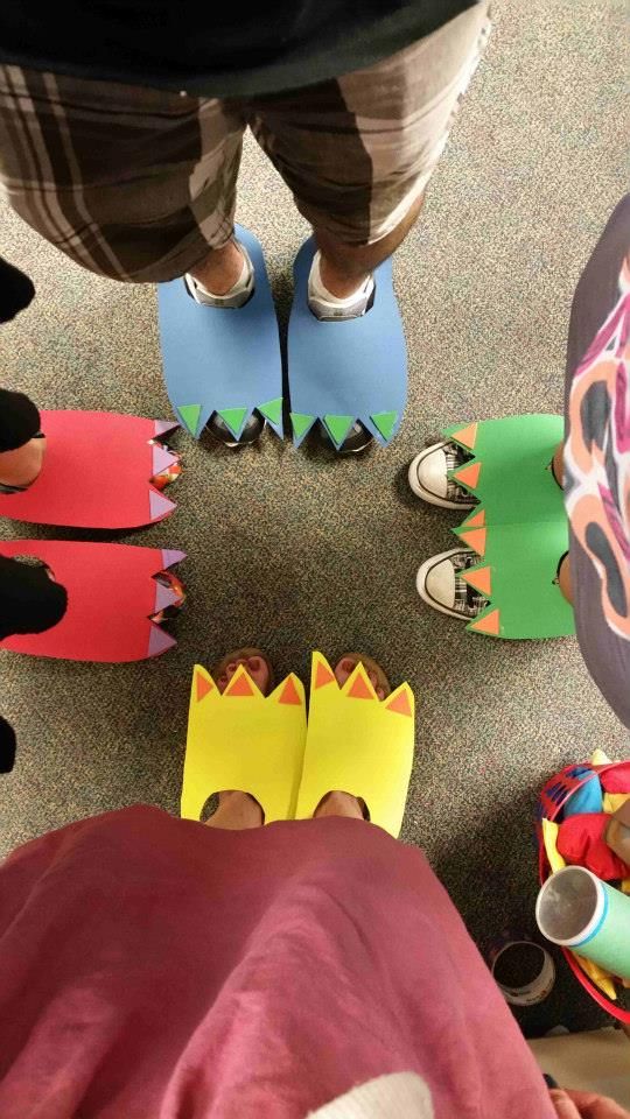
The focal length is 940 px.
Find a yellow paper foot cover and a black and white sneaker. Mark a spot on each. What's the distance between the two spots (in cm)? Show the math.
Yellow paper foot cover: pixel (357, 744), depth ≈ 120.2 cm
Black and white sneaker: pixel (450, 584), depth ≈ 122.2 cm
Difference across the image ≈ 23.8 cm
Depth difference = 122.2 - 120.2 = 2.0 cm
Straight-line distance = √(difference across the image² + depth difference²) = √(23.8² + 2.0²) = 23.9 cm
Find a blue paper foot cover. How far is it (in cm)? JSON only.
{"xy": [223, 353], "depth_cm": 123.2}
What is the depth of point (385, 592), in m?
1.249
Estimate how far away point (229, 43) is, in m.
0.672
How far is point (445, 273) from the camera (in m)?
1.295
